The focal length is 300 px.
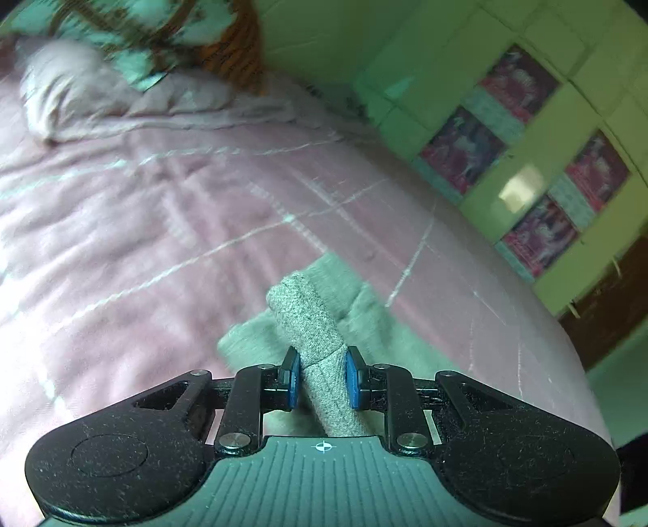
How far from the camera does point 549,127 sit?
1278 millimetres

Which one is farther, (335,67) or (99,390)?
(335,67)

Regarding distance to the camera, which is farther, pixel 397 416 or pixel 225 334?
pixel 225 334

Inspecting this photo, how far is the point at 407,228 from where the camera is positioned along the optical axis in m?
0.563

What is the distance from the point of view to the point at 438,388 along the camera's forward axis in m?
0.091

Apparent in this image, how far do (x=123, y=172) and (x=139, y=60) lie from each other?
241 millimetres

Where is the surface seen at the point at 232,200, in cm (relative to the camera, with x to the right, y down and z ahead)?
(-9.5, -8.3, 29.5)

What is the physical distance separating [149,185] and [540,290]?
7.329 feet

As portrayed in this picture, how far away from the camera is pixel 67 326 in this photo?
11.9 centimetres

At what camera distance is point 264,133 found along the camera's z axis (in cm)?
49.7

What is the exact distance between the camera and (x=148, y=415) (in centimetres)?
6.2

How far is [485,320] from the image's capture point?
0.506m

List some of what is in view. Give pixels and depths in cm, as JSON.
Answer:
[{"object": "pants", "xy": [312, 324], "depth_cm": 15.4}]

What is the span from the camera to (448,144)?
1604mm

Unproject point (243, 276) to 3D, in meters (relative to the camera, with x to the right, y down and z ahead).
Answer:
(-0.064, -0.003, 0.232)

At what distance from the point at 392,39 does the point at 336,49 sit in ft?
2.088

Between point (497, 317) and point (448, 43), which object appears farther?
point (448, 43)

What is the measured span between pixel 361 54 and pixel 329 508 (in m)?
1.847
